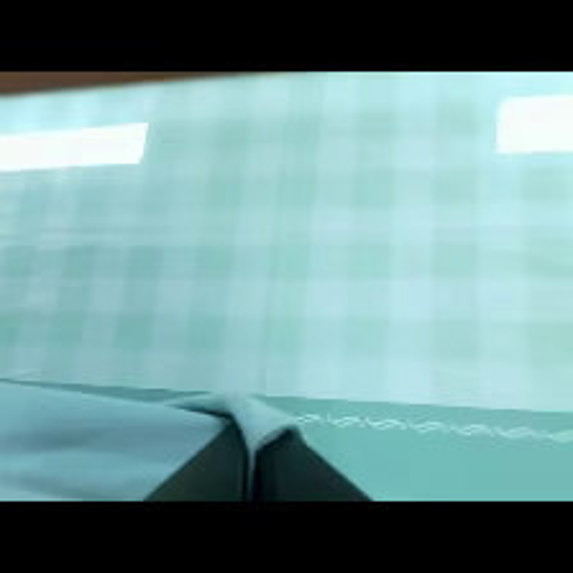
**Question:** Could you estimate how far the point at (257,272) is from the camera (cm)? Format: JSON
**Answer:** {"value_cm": 59.3}

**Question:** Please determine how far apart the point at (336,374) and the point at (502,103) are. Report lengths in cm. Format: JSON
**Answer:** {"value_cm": 32.3}

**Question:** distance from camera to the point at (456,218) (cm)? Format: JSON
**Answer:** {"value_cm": 55.9}

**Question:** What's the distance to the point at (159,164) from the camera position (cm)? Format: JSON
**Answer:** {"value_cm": 66.5}

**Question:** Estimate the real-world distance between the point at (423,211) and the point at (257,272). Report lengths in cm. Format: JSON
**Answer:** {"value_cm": 17.3}

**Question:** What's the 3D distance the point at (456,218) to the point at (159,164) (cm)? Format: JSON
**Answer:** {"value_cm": 32.7}

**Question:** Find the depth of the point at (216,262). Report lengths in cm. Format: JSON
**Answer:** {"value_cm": 60.9}

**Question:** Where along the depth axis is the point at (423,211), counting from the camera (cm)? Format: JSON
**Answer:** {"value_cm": 57.0}

